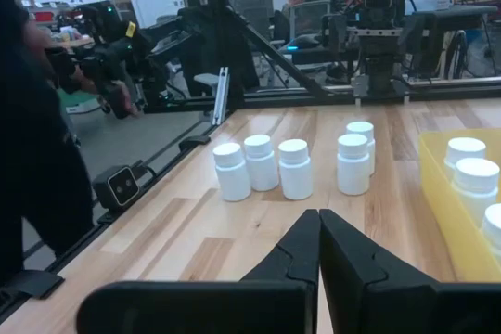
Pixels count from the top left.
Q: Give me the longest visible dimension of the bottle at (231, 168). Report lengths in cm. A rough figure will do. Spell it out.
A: Seven centimetres
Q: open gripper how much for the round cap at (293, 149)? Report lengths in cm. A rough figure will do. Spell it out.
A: Three centimetres
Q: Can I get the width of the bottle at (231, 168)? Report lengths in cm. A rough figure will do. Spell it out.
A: Four centimetres
